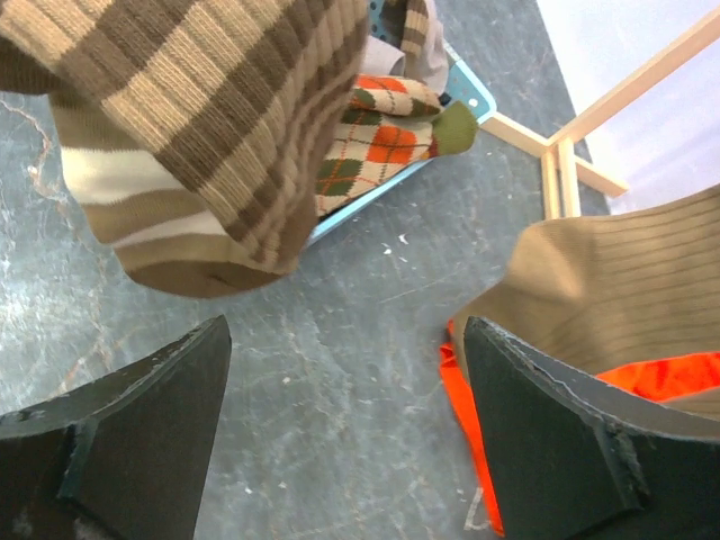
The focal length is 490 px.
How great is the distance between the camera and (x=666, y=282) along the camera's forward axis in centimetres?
22.5

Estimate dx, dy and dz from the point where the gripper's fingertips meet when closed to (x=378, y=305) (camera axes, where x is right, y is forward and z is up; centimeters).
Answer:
(2.0, 27.9, -1.4)

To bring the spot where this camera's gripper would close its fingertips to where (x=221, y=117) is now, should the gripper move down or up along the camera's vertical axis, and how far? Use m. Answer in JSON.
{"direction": "up", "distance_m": 0.050}

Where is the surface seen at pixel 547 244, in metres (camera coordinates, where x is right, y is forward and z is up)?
(0.102, 0.265, 0.014)

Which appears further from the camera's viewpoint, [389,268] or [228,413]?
[389,268]

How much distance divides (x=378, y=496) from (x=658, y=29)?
0.700 m

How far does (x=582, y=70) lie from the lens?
29.97 inches

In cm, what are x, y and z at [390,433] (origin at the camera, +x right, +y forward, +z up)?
(2.4, 38.5, -13.0)

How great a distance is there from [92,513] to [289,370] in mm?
299

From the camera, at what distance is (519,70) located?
2.309 feet

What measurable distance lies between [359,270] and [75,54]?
0.350 meters

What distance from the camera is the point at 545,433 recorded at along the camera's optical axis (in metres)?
0.090

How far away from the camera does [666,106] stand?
0.643 m

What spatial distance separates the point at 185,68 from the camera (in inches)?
3.85

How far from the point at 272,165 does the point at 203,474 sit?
3.15 inches

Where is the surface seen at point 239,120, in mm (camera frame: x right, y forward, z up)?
(-26, 106, 33)

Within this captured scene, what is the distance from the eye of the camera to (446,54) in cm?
48.4

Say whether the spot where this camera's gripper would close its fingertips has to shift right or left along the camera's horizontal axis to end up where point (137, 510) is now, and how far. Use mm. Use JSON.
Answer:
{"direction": "left", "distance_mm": 35}

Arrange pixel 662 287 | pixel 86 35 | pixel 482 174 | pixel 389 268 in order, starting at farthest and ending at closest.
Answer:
pixel 482 174 > pixel 389 268 > pixel 662 287 > pixel 86 35

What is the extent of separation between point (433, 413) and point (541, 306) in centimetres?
17.6

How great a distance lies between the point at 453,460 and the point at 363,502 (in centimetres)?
9.0

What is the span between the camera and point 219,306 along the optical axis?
361mm

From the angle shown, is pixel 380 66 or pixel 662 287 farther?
pixel 380 66

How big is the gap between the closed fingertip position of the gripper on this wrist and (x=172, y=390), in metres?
0.061

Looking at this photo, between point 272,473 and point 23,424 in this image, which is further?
point 272,473

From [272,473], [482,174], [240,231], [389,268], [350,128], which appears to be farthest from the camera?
[482,174]

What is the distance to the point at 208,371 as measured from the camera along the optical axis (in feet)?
0.410
